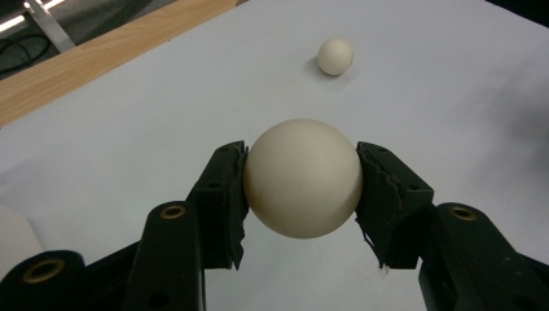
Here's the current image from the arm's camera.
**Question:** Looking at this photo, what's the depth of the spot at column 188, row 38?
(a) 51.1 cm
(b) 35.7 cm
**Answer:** (b)

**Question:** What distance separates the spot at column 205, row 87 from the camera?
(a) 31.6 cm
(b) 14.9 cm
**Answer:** (a)

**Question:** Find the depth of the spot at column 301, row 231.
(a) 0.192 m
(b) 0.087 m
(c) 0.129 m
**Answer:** (b)

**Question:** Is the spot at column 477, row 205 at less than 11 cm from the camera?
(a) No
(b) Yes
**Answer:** (a)

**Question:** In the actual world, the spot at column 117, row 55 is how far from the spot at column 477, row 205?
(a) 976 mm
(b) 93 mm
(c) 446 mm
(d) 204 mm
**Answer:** (c)

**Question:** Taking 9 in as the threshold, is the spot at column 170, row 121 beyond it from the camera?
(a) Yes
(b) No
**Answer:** (a)

